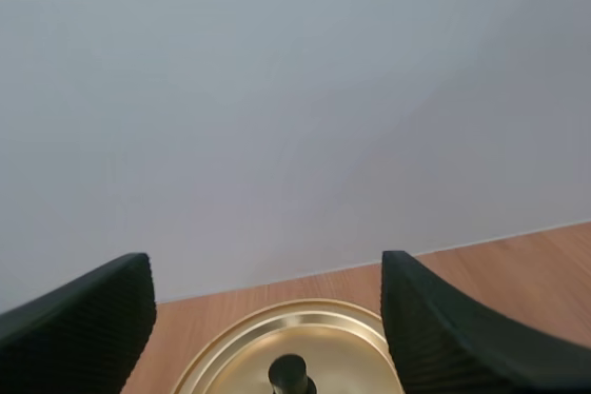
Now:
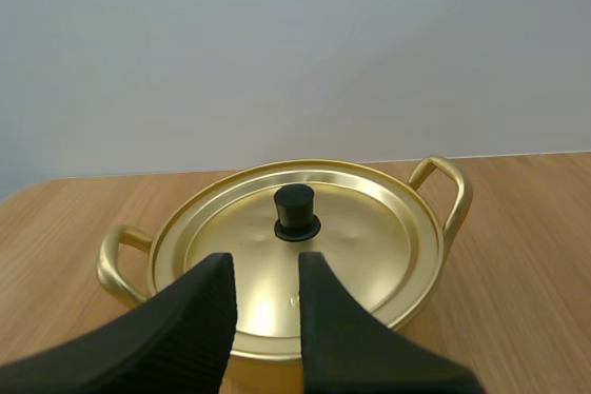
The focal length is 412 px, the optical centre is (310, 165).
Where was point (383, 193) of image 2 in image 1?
[373, 334]
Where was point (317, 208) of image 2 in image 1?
[311, 366]
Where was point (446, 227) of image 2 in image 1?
hidden
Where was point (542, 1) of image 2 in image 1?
[491, 107]
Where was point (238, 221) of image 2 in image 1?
[237, 389]
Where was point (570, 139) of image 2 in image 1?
[543, 219]
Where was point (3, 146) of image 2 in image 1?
out of view
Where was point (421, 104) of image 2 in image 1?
[398, 209]
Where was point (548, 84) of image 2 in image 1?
[512, 175]
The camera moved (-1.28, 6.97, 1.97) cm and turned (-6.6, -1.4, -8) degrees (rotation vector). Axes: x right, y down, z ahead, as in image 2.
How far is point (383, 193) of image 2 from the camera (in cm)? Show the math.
Same point in image 1: (373, 334)
Lens distortion: small
Corrected for the turn = (373, 334) rotated by (6.6, 1.4, 8) degrees = (361, 289)
Disparity in y = 289 - 193 = 96 px
Pixels from centre = 289 - 165 = 124 px
Depth = (focal length × move down - pixels from centre × move ahead) / disparity = (412 × 6.97 - 124 × 1.97) / 96 = (2871.64 - 244.28) / 96 = 2627.36 / 96 = 27.4 cm
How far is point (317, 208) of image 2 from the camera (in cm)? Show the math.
Same point in image 1: (311, 366)
Lens distortion: small
Corrected for the turn = (311, 366) rotated by (6.6, 1.4, 8) degrees = (297, 309)
Disparity in y = 309 - 208 = 101 px
Pixels from centre = 309 - 165 = 144 px
Depth = (focal length × move down - pixels from centre × move ahead) / disparity = (412 × 6.97 - 144 × 1.97) / 101 = (2871.64 - 283.68) / 101 = 2587.96 / 101 = 25.6 cm
